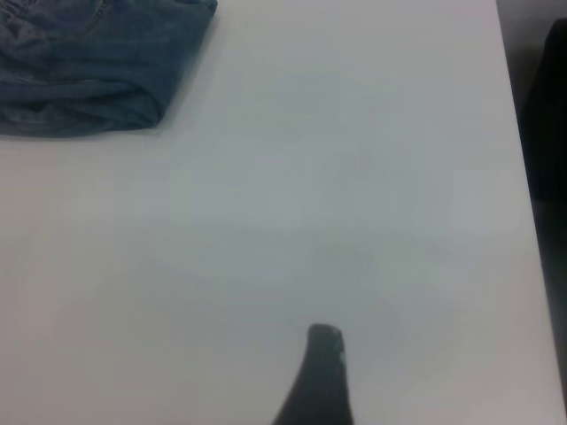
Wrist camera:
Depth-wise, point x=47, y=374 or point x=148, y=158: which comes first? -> Point x=47, y=374.
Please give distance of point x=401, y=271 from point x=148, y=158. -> 25.0 centimetres.
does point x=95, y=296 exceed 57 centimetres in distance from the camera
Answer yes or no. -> No.
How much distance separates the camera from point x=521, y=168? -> 49.7 centimetres.
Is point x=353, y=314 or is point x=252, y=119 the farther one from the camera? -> Point x=252, y=119.
